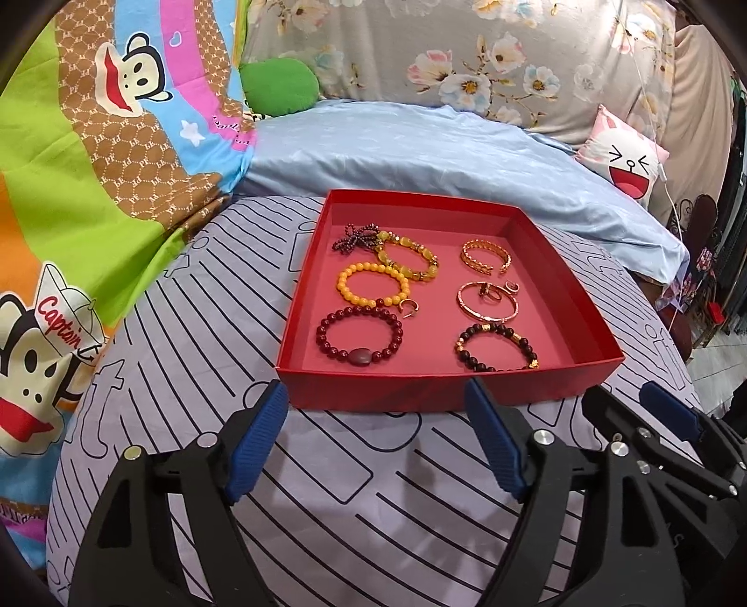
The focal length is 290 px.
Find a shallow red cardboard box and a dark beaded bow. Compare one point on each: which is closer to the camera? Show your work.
Shallow red cardboard box: pixel (574, 344), depth: about 21.2 cm
Dark beaded bow: pixel (356, 236), depth: about 30.5 cm
Comparison: 21.2 < 30.5
Closer to the camera: shallow red cardboard box
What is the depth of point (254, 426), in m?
0.077
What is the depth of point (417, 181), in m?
0.462
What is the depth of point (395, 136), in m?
0.593
